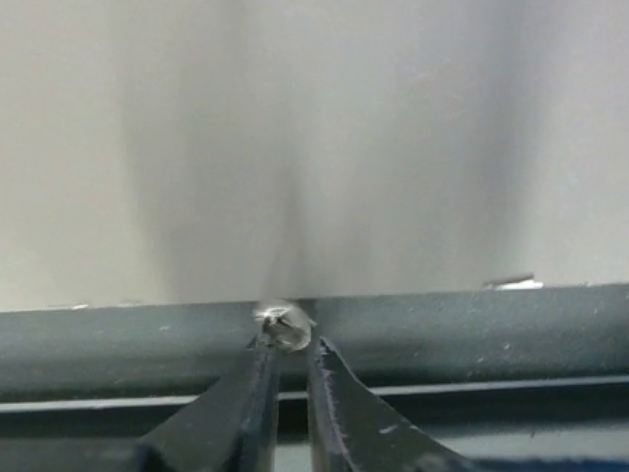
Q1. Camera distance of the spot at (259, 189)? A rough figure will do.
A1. 5 in

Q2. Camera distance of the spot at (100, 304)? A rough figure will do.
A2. 5 in

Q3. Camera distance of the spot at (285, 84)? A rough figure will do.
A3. 4 in

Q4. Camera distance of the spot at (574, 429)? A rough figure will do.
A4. 6 in

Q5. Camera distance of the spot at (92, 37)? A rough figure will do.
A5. 4 in

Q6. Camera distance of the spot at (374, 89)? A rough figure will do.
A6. 5 in

